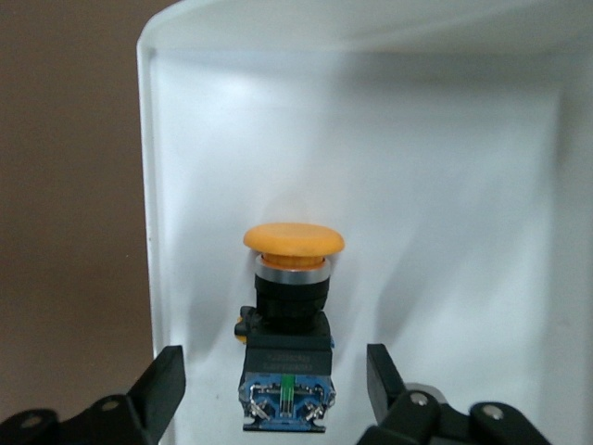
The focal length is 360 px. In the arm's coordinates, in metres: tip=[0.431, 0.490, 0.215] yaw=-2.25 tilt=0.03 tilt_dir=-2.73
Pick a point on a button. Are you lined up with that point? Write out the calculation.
Button: at (288, 326)
Spot straight below the gripper: (275, 354)
Gap right in the image: about 0.006 m
Gap up in the image: about 0.015 m
Image right, in the arm's axes = (cos(yaw), sin(yaw)) = (cos(-2.25), sin(-2.25)) = (-0.628, -0.778)
Image up, in the arm's axes = (-sin(yaw), cos(yaw)) = (0.778, -0.628)
Move = gap right * image right + gap up * image up = 0.006 * (-0.628, -0.778) + 0.015 * (0.778, -0.628) = (0.008, -0.014) m
Target = tip + move = (0.431, 0.490) + (0.008, -0.014) = (0.439, 0.476) m
Length of the move = sqrt(0.008^2 + (-0.014)^2) = 0.016 m
Lined up (within 0.02 m)? 0.016 < 0.02, so yes
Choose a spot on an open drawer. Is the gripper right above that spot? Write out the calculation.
Open drawer: at (444, 139)
Spot straight below the gripper: (275, 354)
Gap right in the image: about 0.084 m
Gap up in the image: about 0.097 m
Image right, in the arm's axes = (cos(yaw), sin(yaw)) = (cos(-2.25), sin(-2.25)) = (-0.628, -0.778)
Image up, in the arm's axes = (-sin(yaw), cos(yaw)) = (0.778, -0.628)
Move = gap right * image right + gap up * image up = 0.084 * (-0.628, -0.778) + 0.097 * (0.778, -0.628) = (0.023, -0.126) m
Target = tip + move = (0.431, 0.490) + (0.023, -0.126) = (0.454, 0.364) m
Length of the move = sqrt(0.023^2 + (-0.126)^2) = 0.128 m
Lined up (within 0.02 m)? 0.128 >= 0.02, so no
